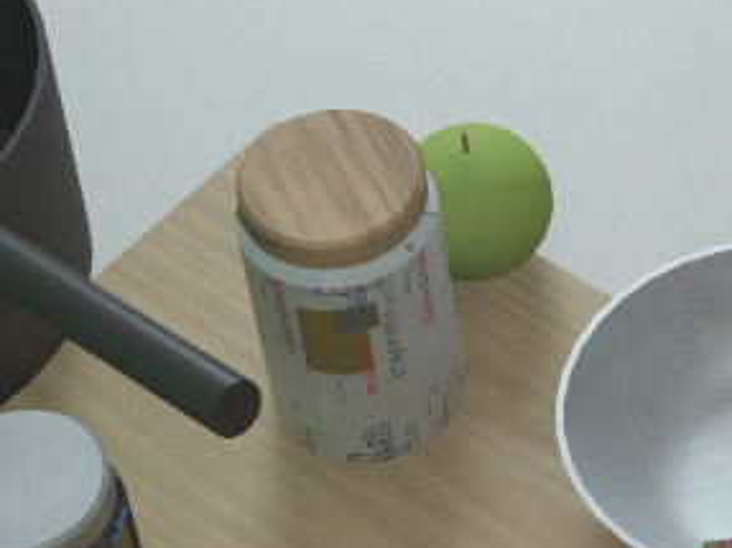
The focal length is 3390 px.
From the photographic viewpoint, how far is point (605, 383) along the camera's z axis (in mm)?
1286

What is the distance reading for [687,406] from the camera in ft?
4.260

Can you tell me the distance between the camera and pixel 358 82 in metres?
1.445

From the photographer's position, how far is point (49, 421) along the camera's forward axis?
1170 millimetres

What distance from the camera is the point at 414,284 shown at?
4.058 ft
